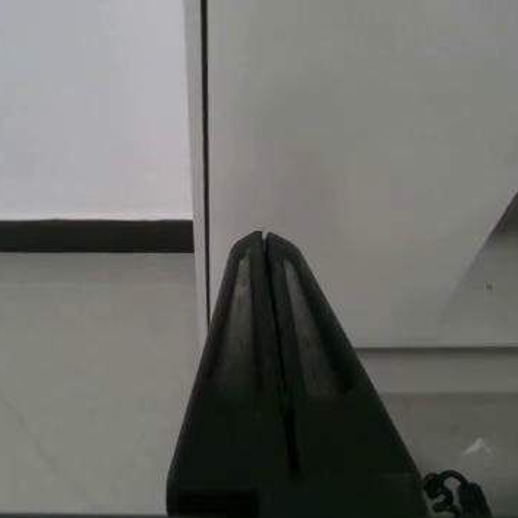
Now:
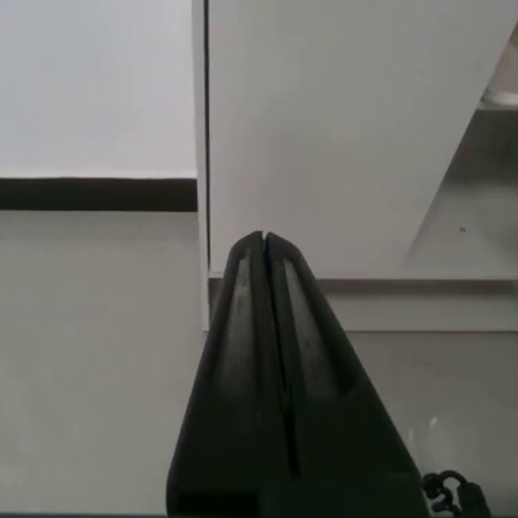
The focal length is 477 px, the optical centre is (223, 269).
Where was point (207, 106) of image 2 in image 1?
[206, 183]
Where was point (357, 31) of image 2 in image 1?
[391, 103]
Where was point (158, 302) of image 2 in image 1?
[154, 361]
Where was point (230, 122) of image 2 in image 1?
[234, 200]
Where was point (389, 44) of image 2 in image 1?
[429, 117]
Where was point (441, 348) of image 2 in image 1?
[464, 413]
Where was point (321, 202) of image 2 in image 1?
[338, 278]
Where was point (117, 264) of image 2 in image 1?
[109, 315]
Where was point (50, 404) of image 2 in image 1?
[33, 485]
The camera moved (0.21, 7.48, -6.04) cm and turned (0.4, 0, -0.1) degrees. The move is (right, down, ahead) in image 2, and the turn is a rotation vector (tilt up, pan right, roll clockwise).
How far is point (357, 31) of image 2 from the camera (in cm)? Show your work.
Same point in image 1: (391, 103)
Lens distortion: small
With the camera's turn undone = (391, 103) rotated by (-0.4, 0, 0.1) degrees = (391, 107)
Disparity in y = 107 - 31 = 76 px
Pixels from centre = 107 - 269 = -162 px
Depth = (focal length * move down - pixels from centre * move ahead) / disparity = (477 * 7.48 - (-162) * (-6.04)) / 76 = (3567.96 - 978.48) / 76 = 2589.48 / 76 = 34.1 cm
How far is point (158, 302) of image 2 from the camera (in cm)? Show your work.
Same point in image 1: (154, 361)
Lens distortion: small
With the camera's turn undone = (154, 361) rotated by (-0.4, 0, 0.1) degrees = (154, 364)
Disparity in y = 364 - 302 = 62 px
Pixels from centre = 364 - 269 = 95 px
Depth = (focal length * move down - pixels from centre * move ahead) / disparity = (477 * 7.48 - 95 * (-6.04)) / 62 = (3567.96 - (-573.8)) / 62 = 4141.76 / 62 = 66.8 cm
